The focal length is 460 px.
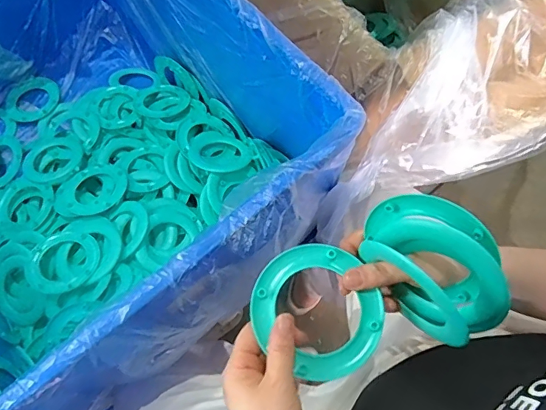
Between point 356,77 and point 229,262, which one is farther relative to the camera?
point 356,77

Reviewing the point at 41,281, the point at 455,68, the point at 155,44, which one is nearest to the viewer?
the point at 455,68

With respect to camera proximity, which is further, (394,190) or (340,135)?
(394,190)

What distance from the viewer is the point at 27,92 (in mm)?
972

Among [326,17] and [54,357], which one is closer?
[54,357]

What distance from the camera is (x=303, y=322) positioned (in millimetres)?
1082

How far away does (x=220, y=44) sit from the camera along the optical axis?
2.220 feet

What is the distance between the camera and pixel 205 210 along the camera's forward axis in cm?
75.0

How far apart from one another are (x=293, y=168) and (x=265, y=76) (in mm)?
197

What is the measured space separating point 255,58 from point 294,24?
0.106 meters

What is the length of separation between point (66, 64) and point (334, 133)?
29.41 inches

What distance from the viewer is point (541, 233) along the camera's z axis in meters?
1.189

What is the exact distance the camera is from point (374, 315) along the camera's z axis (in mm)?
377

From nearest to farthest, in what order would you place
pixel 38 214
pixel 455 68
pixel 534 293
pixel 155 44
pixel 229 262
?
pixel 534 293
pixel 229 262
pixel 455 68
pixel 38 214
pixel 155 44

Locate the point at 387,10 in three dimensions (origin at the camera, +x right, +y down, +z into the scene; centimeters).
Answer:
(26.0, -44.1, 104.6)

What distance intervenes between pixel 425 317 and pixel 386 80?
33.5 centimetres

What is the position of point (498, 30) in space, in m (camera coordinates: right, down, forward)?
(0.297, -0.230, 0.607)

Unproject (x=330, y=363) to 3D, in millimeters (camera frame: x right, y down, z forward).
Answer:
(46, 126, 366)

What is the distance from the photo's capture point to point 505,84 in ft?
2.089

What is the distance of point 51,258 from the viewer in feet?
2.375

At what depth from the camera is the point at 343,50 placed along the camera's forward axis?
645mm

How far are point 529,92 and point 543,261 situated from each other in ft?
1.164

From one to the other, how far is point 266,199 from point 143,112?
478mm
